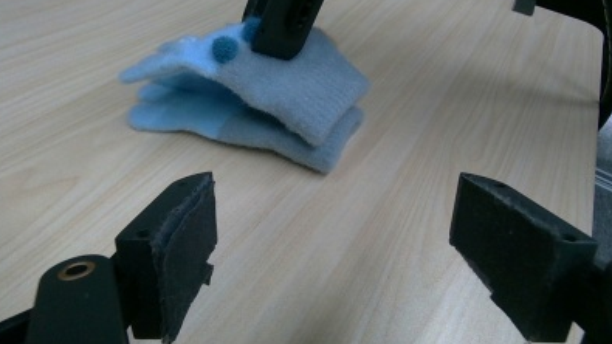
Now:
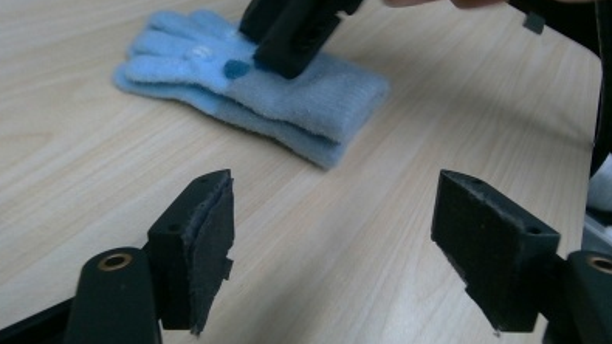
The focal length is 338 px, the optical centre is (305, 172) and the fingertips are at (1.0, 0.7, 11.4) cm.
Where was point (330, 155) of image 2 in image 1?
[326, 159]
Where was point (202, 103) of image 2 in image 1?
[205, 127]
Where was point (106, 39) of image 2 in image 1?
[117, 88]
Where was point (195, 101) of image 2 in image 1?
[200, 127]
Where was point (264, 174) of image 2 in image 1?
[267, 187]
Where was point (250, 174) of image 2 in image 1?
[254, 189]
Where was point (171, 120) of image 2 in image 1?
[180, 150]
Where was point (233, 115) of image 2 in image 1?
[233, 135]
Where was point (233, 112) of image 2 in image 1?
[233, 131]
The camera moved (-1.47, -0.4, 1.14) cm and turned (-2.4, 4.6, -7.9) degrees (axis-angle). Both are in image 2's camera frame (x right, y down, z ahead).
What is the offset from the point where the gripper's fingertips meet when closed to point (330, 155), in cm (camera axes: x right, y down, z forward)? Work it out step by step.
In image 1: (326, 159)
Lens distortion: small
With the camera's turn undone = (326, 159) rotated by (2.4, -4.6, 7.9) degrees = (301, 146)
Parallax in x = 301 - 330 = -29 px
Pixels from centre = 301 - 305 = -4 px
Depth = (focal length * move right - pixels from centre * move ahead) / parallax = (338 * (-1.47) - (-4) * 1.14) / (-29) = (-496.86 - (-4.56)) / (-29) = -492.3 / (-29) = 17.0 cm
Right of the camera = (x - centre x) * depth / focal length = (330 - 305) * 17.0 / 338 = 1.3 cm
Down from the camera = (y - centre y) * depth / focal length = (155 - 172) * 17.0 / 338 = -0.9 cm
From the fingertips = (right, down, depth) - fingertips = (1.3, -0.9, 17.0) - (1.0, 0.7, 11.4) = (0.3, -1.6, 5.6) cm
If I closed now, would that point be between the fingertips? no
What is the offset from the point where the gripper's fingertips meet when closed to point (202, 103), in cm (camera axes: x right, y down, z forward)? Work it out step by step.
In image 1: (205, 127)
Lens distortion: small
With the camera's turn undone = (205, 127) rotated by (2.4, -4.6, 7.9) degrees = (182, 95)
Parallax in x = 182 - 202 = -20 px
Pixels from centre = 182 - 305 = -123 px
Depth = (focal length * move right - pixels from centre * move ahead) / parallax = (338 * (-1.47) - (-123) * 1.14) / (-20) = (-496.86 - (-140.22)) / (-20) = -356.64 / (-20) = 17.8 cm
Right of the camera = (x - centre x) * depth / focal length = (202 - 305) * 17.8 / 338 = -5.4 cm
Down from the camera = (y - centre y) * depth / focal length = (103 - 172) * 17.8 / 338 = -3.6 cm
From the fingertips = (right, down, depth) - fingertips = (-5.4, -3.6, 17.8) - (1.0, 0.7, 11.4) = (-6.4, -4.3, 6.4) cm
If I closed now, would that point be between the fingertips? no
